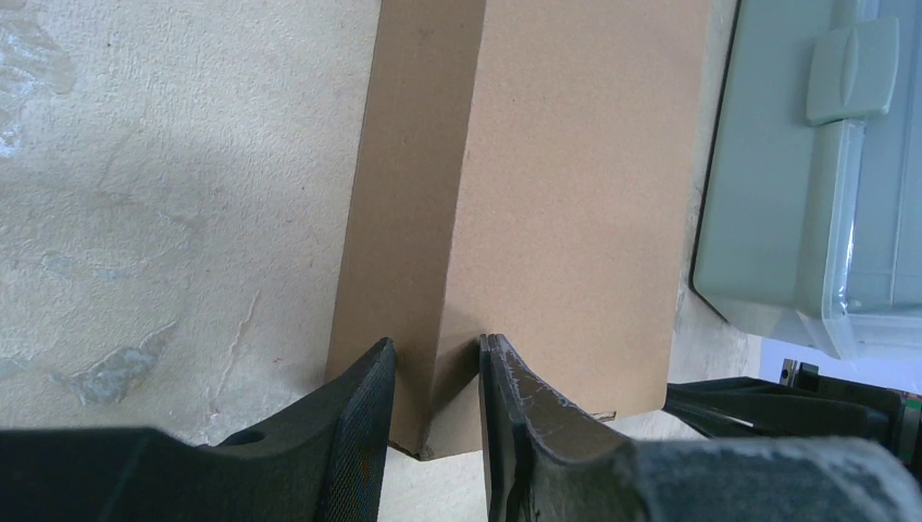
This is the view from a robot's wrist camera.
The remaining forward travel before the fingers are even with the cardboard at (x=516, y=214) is 3.6 centimeters.
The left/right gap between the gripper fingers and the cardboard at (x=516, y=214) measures 2.4 centimeters right.
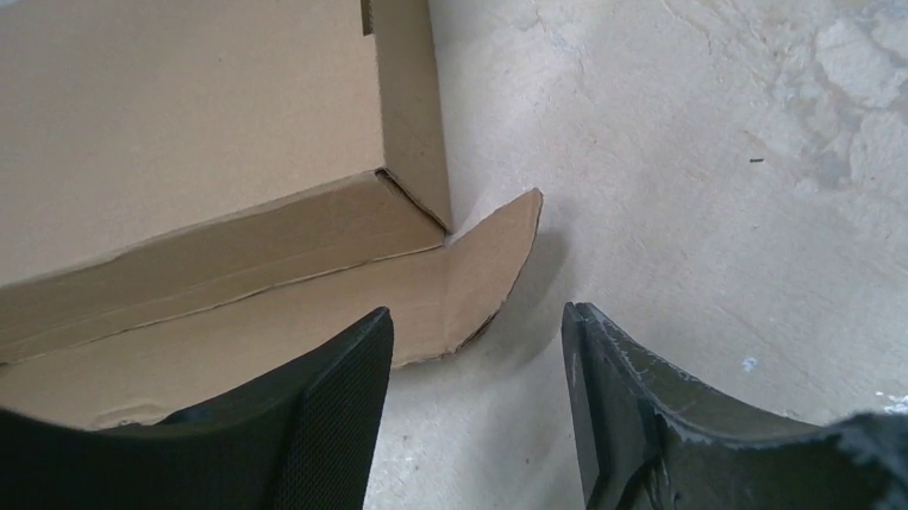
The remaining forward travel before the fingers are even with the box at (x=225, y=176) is 5.4 centimeters.
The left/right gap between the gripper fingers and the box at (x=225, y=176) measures 9.4 centimeters left.
